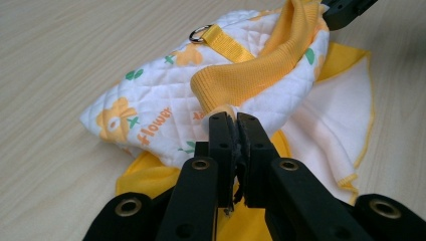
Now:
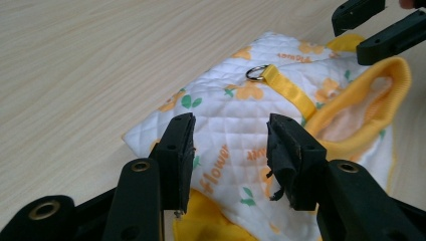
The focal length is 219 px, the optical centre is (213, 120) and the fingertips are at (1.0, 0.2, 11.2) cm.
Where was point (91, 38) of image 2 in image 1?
[59, 41]
